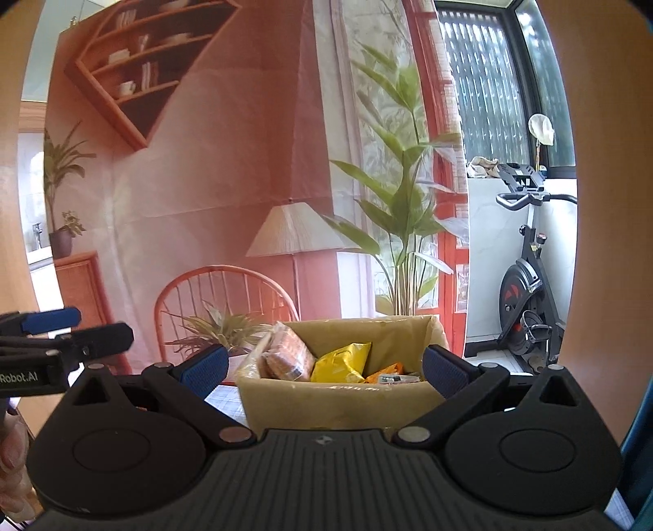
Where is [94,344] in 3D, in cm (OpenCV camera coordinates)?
(-13.0, 4.1, 13.3)

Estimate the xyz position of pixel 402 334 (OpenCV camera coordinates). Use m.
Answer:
(0.139, 0.111, 0.516)

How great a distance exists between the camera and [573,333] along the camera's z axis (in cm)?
47.7

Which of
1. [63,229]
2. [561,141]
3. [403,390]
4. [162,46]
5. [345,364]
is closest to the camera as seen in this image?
[403,390]

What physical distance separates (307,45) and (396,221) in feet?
1.682

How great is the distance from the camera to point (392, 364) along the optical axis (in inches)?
20.78

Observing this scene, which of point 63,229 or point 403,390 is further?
point 63,229

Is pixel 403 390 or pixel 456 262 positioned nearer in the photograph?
pixel 403 390

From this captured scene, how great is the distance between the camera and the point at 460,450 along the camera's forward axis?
0.049 m

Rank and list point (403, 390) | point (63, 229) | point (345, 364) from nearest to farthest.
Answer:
point (403, 390), point (345, 364), point (63, 229)

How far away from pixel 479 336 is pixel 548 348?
30.85 inches

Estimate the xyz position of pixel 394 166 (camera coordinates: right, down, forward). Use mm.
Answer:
(176, -260, 717)

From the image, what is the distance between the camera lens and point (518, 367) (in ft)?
4.303

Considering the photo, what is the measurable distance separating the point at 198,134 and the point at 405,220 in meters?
0.555

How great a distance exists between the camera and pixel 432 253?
77.8 cm

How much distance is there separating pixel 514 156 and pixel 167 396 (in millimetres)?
2167

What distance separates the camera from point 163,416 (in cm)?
5.7

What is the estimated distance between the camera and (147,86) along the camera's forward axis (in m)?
0.579

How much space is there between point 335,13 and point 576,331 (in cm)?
96.1

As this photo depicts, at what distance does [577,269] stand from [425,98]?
0.564 meters

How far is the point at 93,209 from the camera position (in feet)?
2.066

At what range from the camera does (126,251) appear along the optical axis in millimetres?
673
